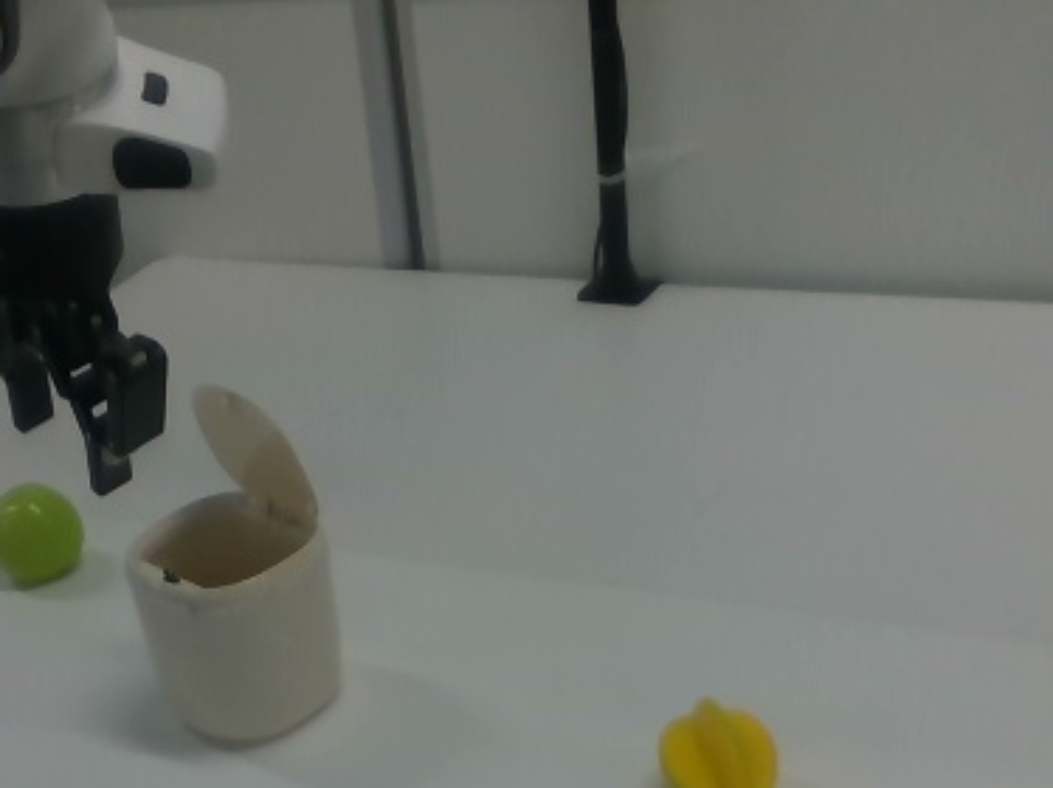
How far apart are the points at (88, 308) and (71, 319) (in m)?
0.009
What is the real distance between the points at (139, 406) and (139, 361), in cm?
2.7
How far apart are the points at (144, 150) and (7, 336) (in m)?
0.152
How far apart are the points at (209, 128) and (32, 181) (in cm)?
7.7
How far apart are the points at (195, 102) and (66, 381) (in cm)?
14.8
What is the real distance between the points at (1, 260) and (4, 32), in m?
0.130
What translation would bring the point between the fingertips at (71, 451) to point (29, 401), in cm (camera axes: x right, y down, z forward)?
-2.2, -2.6, 0.3
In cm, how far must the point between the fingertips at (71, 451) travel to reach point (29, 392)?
3.7
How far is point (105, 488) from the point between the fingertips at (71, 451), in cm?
3.9
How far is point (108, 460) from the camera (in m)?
0.835
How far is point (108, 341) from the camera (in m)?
0.775
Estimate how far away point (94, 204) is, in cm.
74.0
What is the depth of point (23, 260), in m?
0.741
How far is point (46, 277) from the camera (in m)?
0.750
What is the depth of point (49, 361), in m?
0.800
